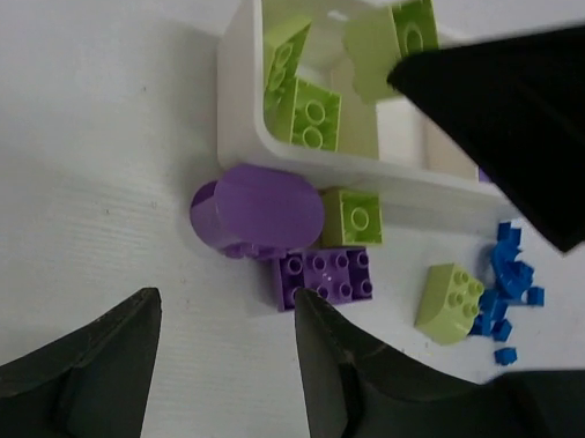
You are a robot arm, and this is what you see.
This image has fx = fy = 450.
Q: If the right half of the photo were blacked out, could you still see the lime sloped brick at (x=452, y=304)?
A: no
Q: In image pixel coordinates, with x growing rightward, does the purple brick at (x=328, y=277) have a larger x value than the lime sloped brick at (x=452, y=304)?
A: no
